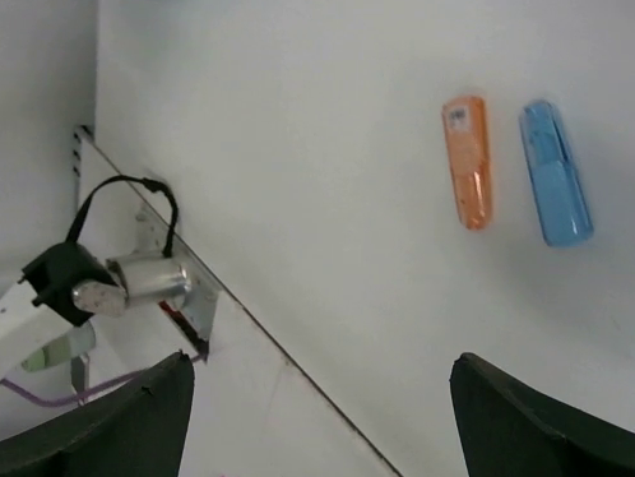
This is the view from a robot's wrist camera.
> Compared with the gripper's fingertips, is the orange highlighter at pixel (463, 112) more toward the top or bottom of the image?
Top
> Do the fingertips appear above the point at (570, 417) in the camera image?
Yes
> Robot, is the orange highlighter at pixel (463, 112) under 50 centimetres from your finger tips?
Yes
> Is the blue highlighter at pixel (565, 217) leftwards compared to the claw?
No
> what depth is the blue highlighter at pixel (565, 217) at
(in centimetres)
28.6
